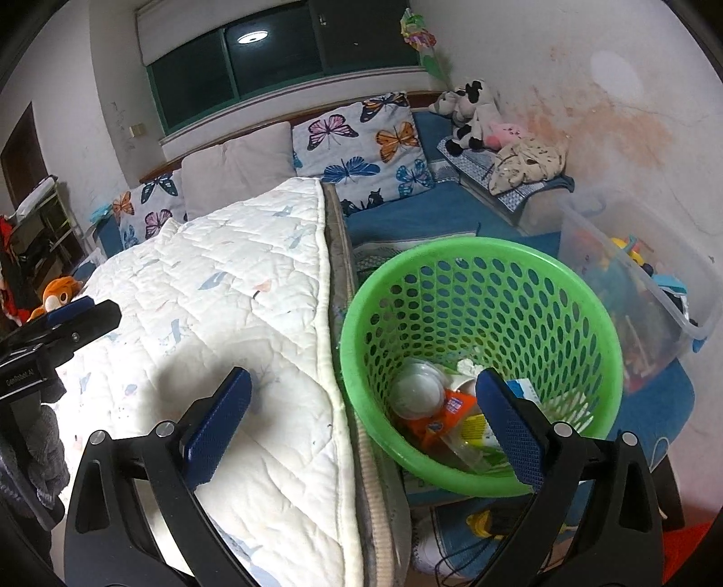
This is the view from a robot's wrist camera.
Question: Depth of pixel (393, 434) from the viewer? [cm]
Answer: 16.6

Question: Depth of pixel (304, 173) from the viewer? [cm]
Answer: 109.7

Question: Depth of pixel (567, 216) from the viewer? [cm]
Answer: 46.6

